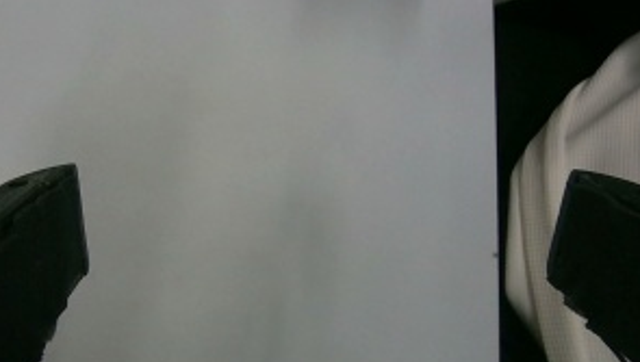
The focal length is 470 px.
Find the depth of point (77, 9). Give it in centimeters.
The z-distance from the camera to point (77, 9) is 24.4 cm.

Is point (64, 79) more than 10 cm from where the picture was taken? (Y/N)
Y

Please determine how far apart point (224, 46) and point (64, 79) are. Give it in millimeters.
A string stretched from point (224, 46) to point (64, 79) would measure 85 mm.

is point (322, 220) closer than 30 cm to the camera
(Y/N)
Y

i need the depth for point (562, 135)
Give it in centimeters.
Point (562, 135) appears at a camera distance of 30.4 cm.

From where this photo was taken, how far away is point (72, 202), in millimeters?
The depth of point (72, 202) is 81 mm.

